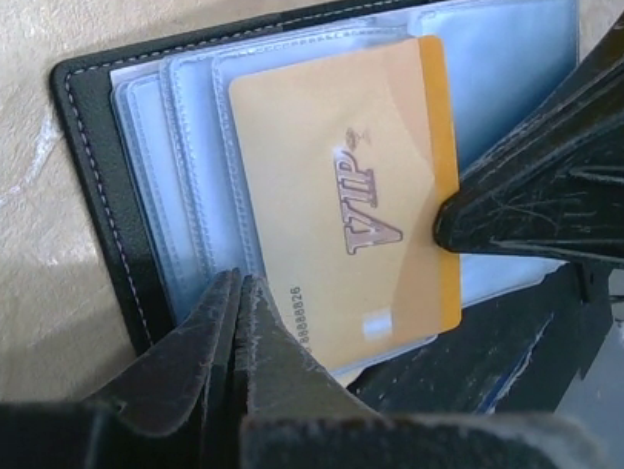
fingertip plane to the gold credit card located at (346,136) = 2.7 cm
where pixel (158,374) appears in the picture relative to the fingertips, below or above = Below
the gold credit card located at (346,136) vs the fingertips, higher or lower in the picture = Higher
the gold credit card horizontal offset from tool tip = Right by 2.6 cm
